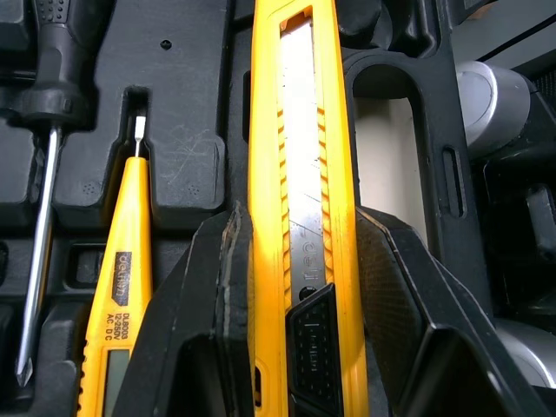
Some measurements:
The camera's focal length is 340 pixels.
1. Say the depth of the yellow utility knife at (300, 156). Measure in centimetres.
10.0 centimetres
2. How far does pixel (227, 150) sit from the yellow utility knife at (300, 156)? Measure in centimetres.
3.0 centimetres
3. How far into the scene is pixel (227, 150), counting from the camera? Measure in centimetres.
11.8 centimetres
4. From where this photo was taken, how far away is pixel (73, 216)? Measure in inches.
4.2 inches
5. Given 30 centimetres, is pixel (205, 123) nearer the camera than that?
Yep
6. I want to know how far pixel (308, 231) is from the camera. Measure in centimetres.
9.5 centimetres
